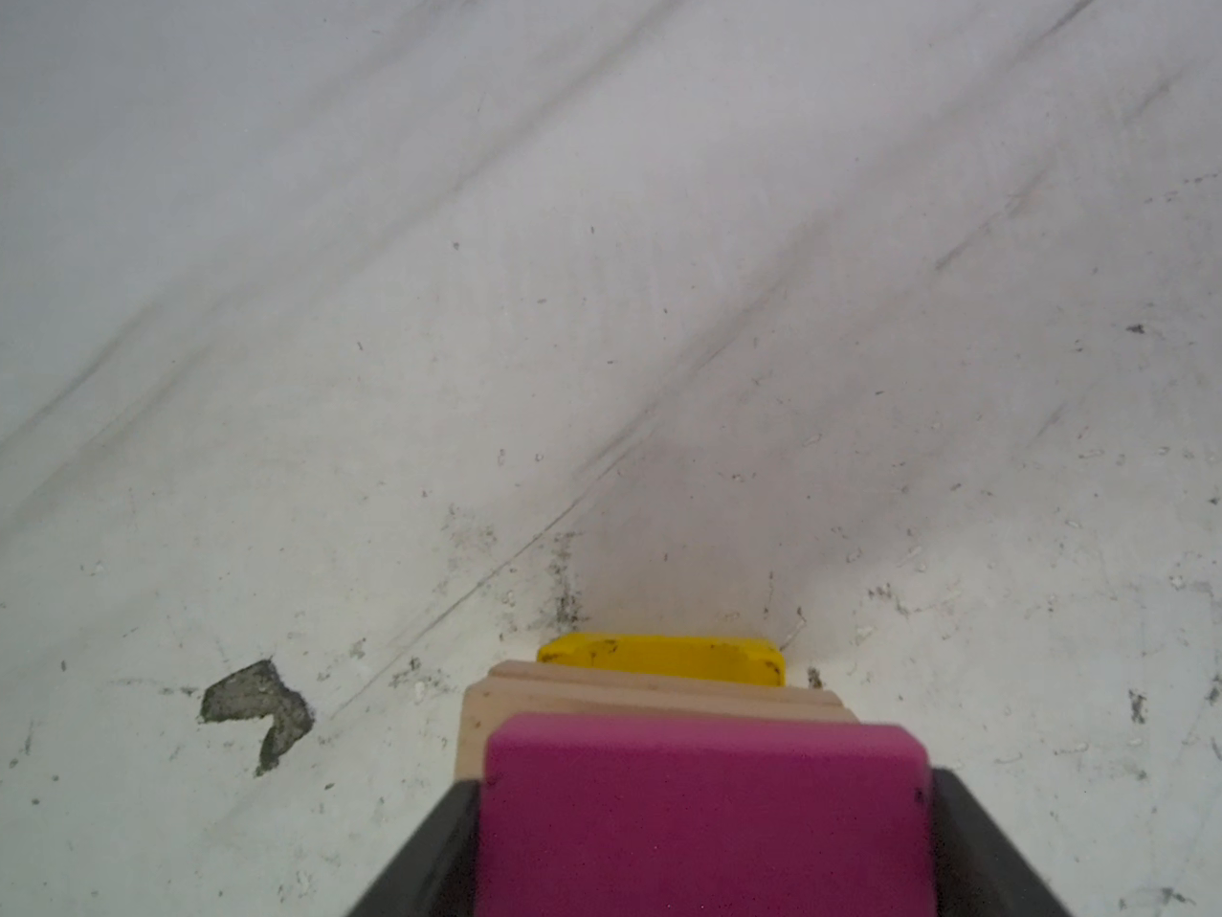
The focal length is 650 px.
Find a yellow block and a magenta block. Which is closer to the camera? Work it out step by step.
Yellow block: at (710, 659), depth ≈ 16.6 cm
Magenta block: at (691, 854), depth ≈ 8.6 cm
Depths: 8.6 < 16.6
Closer to the camera: magenta block
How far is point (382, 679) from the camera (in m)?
0.18
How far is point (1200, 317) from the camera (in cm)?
18.6
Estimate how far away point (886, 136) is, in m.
0.20
